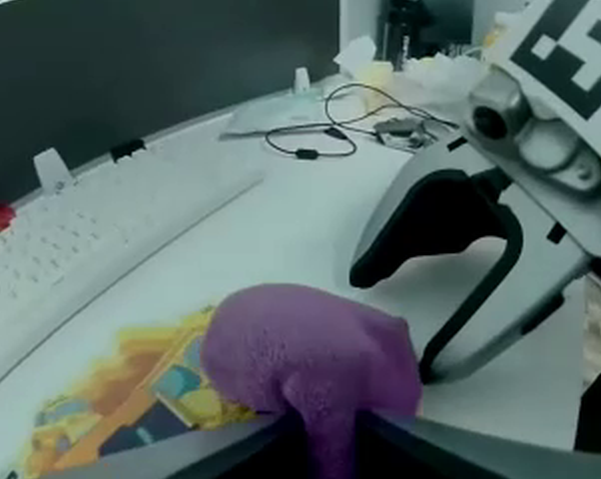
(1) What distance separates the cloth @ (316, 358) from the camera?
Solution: Approximately 100 mm.
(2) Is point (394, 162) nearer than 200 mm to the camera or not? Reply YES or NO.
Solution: NO.
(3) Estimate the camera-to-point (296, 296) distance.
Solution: Approximately 122 mm.
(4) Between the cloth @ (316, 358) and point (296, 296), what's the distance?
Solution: Approximately 29 mm.
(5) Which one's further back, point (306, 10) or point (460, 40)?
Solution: Point (460, 40).
